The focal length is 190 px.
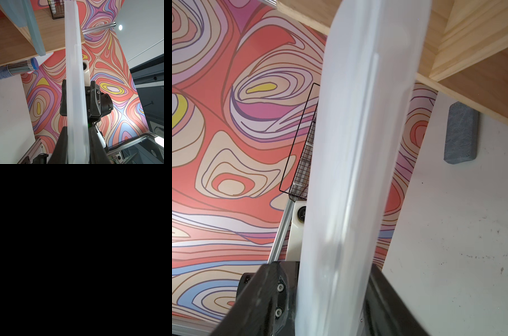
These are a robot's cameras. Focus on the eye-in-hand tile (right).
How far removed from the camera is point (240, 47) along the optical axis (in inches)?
22.90

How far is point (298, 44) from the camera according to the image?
63.1 cm

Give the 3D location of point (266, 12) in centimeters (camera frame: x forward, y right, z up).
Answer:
(60.0, -24.6, 48.0)

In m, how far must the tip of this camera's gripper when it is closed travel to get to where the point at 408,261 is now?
0.559

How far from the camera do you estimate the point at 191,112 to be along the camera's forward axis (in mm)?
547

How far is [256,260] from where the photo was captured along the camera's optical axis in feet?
2.006

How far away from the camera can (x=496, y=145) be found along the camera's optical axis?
1.487 ft

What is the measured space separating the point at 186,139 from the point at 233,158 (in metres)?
0.150

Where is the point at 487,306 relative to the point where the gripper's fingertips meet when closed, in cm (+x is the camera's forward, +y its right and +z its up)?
(26.7, 26.9, -17.8)

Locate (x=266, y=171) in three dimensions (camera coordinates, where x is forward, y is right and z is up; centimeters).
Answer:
(61.3, -25.0, -1.0)

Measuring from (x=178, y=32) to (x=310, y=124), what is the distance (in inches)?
18.84

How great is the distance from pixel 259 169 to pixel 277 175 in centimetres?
6.6

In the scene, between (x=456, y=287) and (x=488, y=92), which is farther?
(x=456, y=287)

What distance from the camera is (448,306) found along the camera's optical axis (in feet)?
1.412

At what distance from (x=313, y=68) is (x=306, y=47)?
0.226 ft

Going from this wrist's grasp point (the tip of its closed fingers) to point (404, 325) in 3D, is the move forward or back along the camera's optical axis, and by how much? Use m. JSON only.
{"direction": "back", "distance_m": 0.036}

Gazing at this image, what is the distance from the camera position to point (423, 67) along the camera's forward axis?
24.9cm

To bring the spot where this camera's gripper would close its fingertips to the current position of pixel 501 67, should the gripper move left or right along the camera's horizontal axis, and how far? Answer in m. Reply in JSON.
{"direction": "right", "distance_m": 0.227}

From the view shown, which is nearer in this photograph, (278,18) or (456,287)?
(456,287)

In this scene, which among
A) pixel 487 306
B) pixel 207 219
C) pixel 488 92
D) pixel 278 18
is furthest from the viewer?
pixel 278 18

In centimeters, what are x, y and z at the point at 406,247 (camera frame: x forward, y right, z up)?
(60.3, 19.9, -22.9)

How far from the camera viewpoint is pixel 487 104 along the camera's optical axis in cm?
28.0

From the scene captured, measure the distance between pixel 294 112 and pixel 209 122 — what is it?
27.3cm

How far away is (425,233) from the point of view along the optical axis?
551mm

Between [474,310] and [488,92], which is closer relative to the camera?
[488,92]

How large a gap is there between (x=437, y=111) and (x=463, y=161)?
24.8cm

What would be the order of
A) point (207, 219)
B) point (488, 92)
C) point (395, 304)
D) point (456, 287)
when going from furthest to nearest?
1. point (207, 219)
2. point (456, 287)
3. point (488, 92)
4. point (395, 304)
